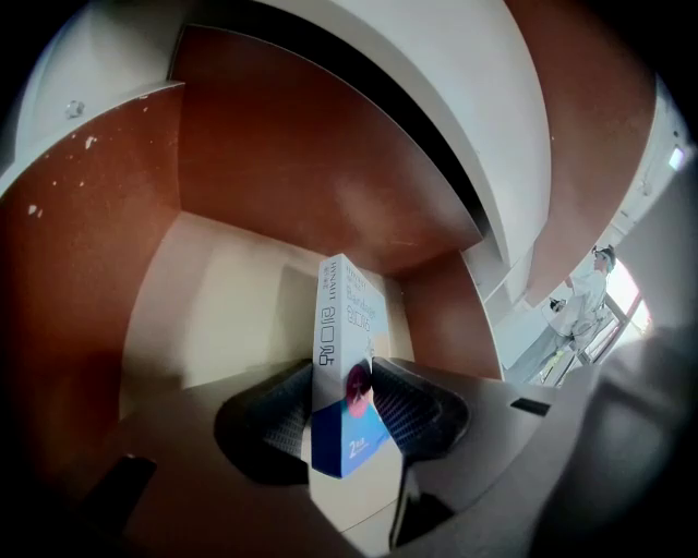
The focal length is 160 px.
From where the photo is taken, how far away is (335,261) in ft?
0.358

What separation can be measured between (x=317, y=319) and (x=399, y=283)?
16.2 cm

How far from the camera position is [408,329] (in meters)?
0.200

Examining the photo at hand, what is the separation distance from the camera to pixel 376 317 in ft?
0.407

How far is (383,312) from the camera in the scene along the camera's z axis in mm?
136

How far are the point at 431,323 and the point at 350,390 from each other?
143mm

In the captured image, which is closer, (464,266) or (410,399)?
(410,399)

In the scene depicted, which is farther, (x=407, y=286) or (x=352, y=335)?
(x=407, y=286)

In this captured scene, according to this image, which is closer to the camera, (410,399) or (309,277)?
(410,399)

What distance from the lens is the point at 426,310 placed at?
0.191 metres

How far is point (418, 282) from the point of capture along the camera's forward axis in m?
0.209

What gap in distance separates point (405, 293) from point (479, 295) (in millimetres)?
94

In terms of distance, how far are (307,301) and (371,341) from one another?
5.6 centimetres

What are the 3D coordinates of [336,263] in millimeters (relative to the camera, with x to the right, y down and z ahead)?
(-6, -12, 108)

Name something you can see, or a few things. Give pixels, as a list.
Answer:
- open wooden drawer (219,306)

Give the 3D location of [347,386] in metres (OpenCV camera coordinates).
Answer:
(0.001, 0.057, 0.080)

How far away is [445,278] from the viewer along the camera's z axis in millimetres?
181

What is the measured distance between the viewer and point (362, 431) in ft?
0.247
